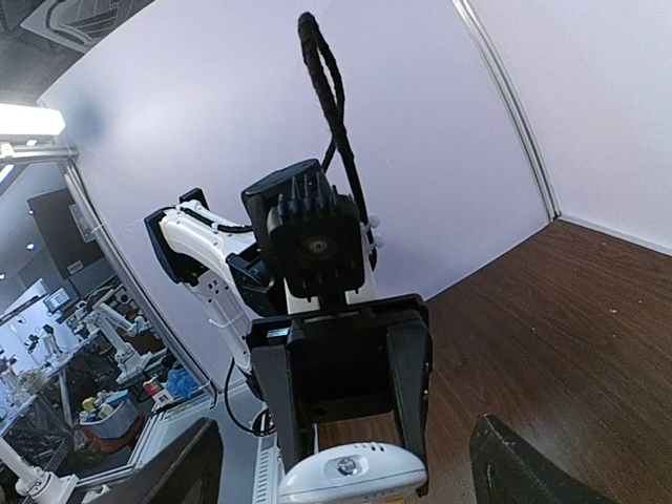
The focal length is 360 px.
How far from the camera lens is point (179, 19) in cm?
63.3

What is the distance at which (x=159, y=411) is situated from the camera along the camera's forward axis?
0.924m

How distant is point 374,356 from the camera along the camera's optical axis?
178mm

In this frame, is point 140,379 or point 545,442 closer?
point 545,442

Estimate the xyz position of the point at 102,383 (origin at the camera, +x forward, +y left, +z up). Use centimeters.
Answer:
(300.7, 252.8, -142.0)

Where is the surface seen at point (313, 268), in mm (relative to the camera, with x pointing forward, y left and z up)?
(153, 12, -8)

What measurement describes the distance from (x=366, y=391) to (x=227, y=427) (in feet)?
2.151

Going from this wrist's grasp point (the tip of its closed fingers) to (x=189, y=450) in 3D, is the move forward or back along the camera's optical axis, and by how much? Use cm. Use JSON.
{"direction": "back", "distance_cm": 2.1}

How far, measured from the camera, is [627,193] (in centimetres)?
53.9

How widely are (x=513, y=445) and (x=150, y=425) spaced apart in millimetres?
1101

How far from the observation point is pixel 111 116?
2.183 feet

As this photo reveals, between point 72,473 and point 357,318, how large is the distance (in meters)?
3.429

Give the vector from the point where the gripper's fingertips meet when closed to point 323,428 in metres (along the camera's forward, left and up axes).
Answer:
(0.481, 0.031, -0.260)

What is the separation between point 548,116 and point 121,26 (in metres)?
1.016

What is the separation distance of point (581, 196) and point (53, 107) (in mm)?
1298

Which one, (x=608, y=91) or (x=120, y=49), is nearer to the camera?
(x=608, y=91)

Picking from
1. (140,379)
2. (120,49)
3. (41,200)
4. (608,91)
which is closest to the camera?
(608,91)

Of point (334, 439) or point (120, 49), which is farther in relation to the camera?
point (120, 49)

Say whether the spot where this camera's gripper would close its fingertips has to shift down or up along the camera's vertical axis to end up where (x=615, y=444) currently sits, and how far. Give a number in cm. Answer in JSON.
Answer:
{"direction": "down", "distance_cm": 16.5}

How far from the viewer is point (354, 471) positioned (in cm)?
8.7

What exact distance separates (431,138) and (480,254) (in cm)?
31.4

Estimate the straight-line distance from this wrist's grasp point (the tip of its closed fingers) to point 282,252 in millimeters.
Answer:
78

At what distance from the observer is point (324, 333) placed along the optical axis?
171 millimetres

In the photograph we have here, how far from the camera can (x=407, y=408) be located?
0.448 ft

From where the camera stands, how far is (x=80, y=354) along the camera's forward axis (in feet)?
9.750

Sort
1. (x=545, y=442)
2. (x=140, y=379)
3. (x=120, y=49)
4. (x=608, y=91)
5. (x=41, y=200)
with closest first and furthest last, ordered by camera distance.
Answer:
(x=545, y=442) → (x=608, y=91) → (x=120, y=49) → (x=41, y=200) → (x=140, y=379)

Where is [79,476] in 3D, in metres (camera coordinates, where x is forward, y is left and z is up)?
(1.910, 2.101, -1.819)
